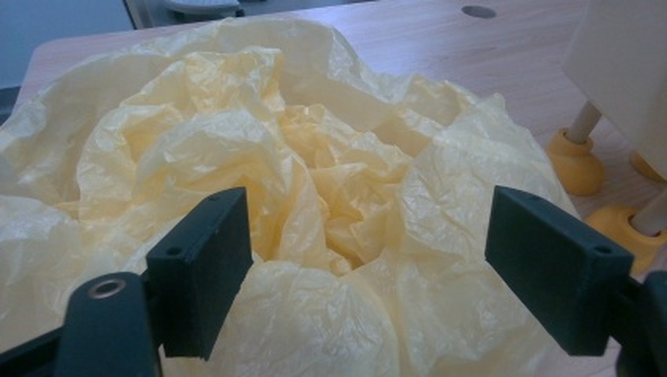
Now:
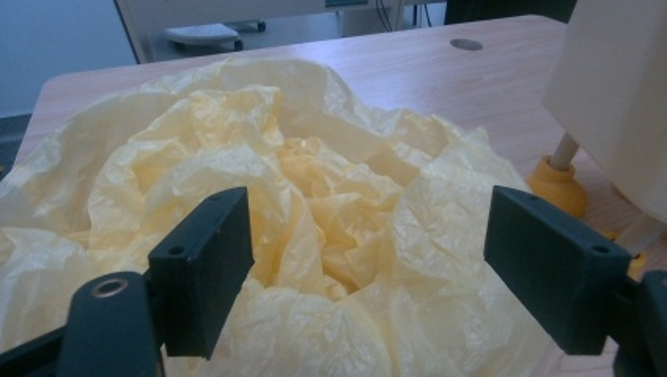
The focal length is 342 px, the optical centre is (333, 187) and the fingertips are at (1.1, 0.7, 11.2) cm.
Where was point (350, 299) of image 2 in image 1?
[354, 274]
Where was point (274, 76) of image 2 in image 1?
[275, 37]
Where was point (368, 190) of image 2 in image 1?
[375, 161]
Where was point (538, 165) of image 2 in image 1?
[554, 138]
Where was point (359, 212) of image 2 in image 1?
[365, 184]
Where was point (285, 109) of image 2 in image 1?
[287, 74]
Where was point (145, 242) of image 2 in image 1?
[137, 212]
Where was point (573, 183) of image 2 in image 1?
[590, 157]
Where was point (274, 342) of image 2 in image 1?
[274, 318]
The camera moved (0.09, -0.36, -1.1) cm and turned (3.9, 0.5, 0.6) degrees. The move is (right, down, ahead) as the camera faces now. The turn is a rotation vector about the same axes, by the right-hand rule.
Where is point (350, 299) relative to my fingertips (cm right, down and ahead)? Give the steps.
In image 1: (354, 274)
Lens distortion: small
With the camera's turn undone = (354, 274) rotated by (-3.9, -0.5, -0.6) degrees = (352, 299)
Parallax in x = 352 - 350 = 2 px, too small to triangulate
Estimated depth ~ 16.7 cm
Right of the camera = (x - centre x) * depth / focal length = (350 - 333) * 16.7 / 342 = 0.8 cm
Down from the camera = (y - centre y) * depth / focal length = (299 - 187) * 16.7 / 342 = 5.5 cm
Offset = (right, down, depth) - fingertips = (0.8, 5.5, 16.7) - (1.1, 0.7, 11.2) = (-0.3, 4.8, 5.5) cm
Between the fingers? no
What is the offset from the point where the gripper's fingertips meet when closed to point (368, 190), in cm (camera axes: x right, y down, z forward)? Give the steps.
In image 1: (375, 161)
Lens distortion: small
With the camera's turn undone = (375, 161) rotated by (-3.9, -0.5, -0.6) degrees = (372, 184)
Parallax in y = 184 - 190 = -6 px, too small to triangulate
Estimated depth ~ 18.7 cm
Right of the camera = (x - centre x) * depth / focal length = (368 - 333) * 18.7 / 342 = 1.9 cm
Down from the camera = (y - centre y) * depth / focal length = (190 - 187) * 18.7 / 342 = 0.2 cm
Offset = (right, down, depth) - fingertips = (1.9, 0.2, 18.7) - (1.1, 0.7, 11.2) = (0.8, -0.5, 7.5) cm
Between the fingers? no
